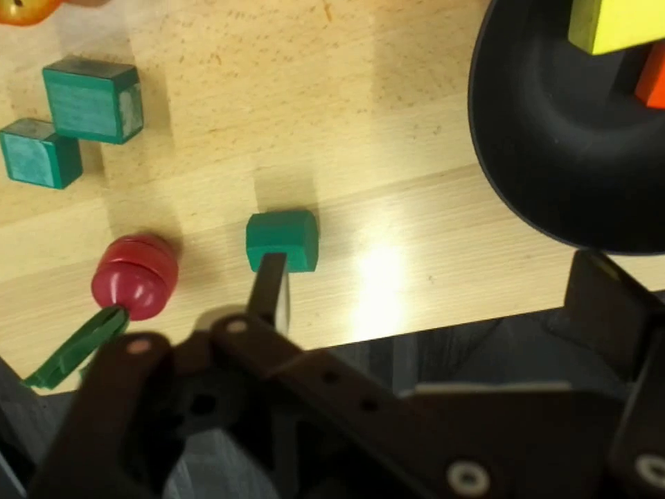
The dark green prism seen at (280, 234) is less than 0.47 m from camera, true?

yep

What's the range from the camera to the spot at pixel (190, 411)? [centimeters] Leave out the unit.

11.3

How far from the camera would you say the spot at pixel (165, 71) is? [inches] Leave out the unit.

11.6

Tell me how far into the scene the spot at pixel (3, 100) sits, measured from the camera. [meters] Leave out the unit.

0.319

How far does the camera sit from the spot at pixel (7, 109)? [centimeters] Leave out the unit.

32.2

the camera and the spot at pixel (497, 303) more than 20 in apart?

nope

